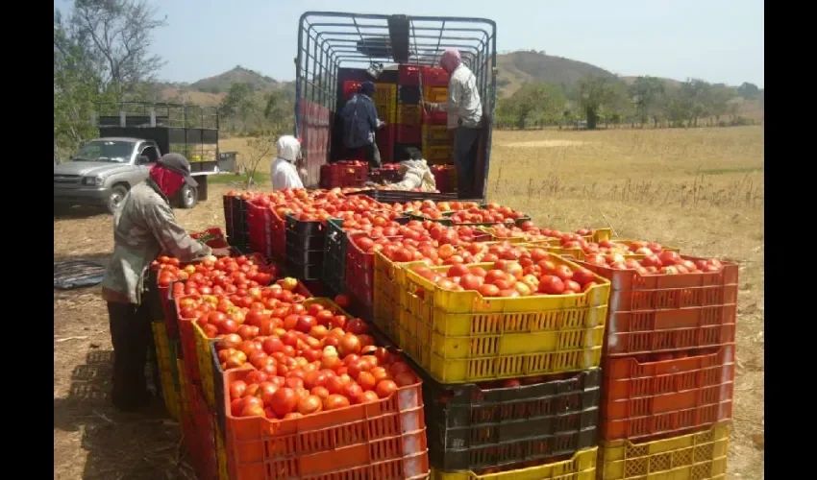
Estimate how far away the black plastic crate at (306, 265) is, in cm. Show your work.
Edge pixels: (285, 265), (322, 265)
True span ≈ 29.4 cm
Span in the image = 322 - 285 = 37 px
Focal length ≈ 620 px
Distance from the camera = focal length * true span / span in the image = 620 * 29.4 / 37 = 492.6 cm
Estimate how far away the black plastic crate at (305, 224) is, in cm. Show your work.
Edge pixels: (285, 221), (324, 230)
True span ≈ 31.4 cm
Span in the image = sqrt((324 - 285)^2 + (230 - 221)^2) = 40 px
Distance from the camera = focal length * true span / span in the image = 620 * 31.4 / 40 = 486.7 cm
